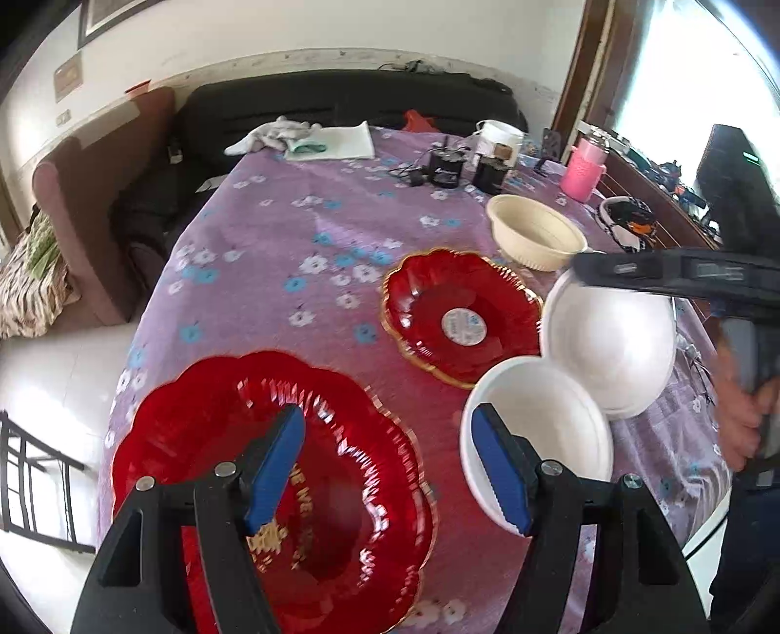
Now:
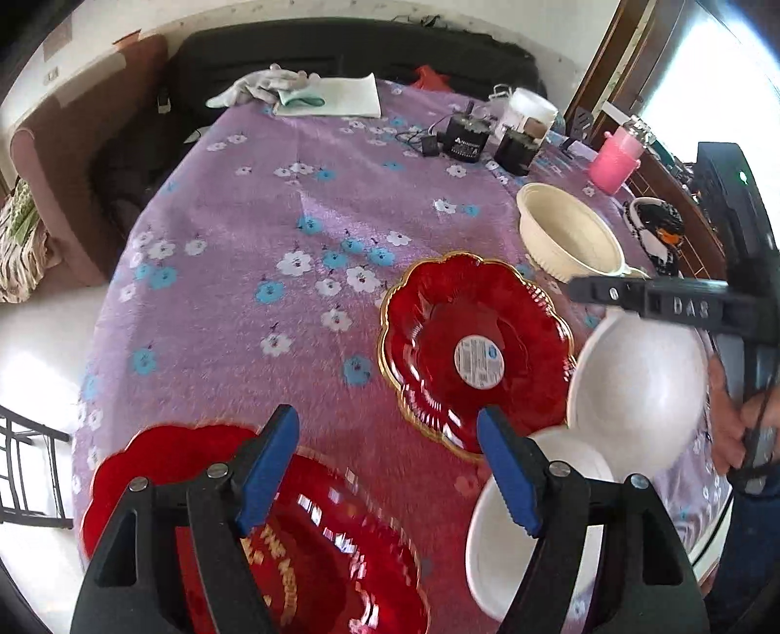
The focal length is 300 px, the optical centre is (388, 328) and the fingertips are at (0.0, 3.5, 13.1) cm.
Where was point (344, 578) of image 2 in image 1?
[359, 495]
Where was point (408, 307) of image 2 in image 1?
[402, 289]
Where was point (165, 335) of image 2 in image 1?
[208, 314]
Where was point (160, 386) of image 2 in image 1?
[205, 349]
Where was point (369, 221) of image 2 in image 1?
[369, 233]
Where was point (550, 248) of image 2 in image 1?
[520, 242]
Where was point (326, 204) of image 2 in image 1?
[335, 222]
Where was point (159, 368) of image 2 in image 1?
[204, 337]
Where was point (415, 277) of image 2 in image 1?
[405, 266]
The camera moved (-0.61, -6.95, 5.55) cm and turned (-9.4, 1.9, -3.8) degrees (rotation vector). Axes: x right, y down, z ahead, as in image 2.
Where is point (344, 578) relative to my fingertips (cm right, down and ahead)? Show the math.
Same point in image 1: (359, 495)
Lens distortion: too large to triangulate
Depth ≈ 13.0 cm
Right of the camera ≈ -2.6 cm
Down from the camera ≈ 14.7 cm
From the fingertips = (right, down, depth) − fingertips = (-2.6, 14.7, 13.0) − (0.0, 3.5, 13.1) = (-2.6, 11.2, -0.1) cm
Between the fingers? no
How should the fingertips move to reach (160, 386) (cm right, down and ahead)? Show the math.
Same point in image 1: (205, 349)
Lens distortion: too large to triangulate
Depth ≈ 16.4 cm
Right of the camera ≈ -16.1 cm
Down from the camera ≈ 4.1 cm
From the fingertips = (right, down, depth) − fingertips = (-16.1, 4.1, 16.4) − (0.0, 3.5, 13.1) = (-16.1, 0.6, 3.3) cm
Between the fingers? no
